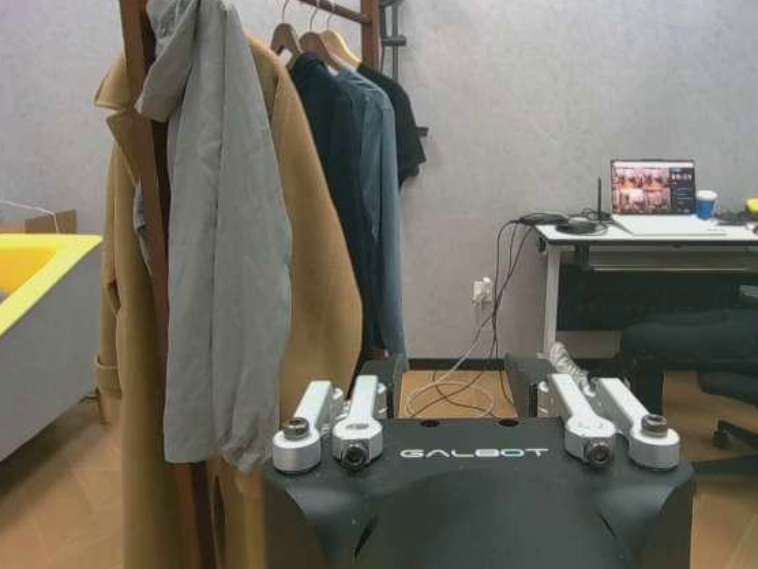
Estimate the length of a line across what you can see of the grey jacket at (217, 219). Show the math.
Actual span: about 16.6 cm
Edges: (169, 223), (285, 214)
Span in pixels = sqrt((285 - 169)^2 + (223 - 214)^2) = 116 px
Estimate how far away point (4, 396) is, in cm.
151.3
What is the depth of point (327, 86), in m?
1.002
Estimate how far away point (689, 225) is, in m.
2.039
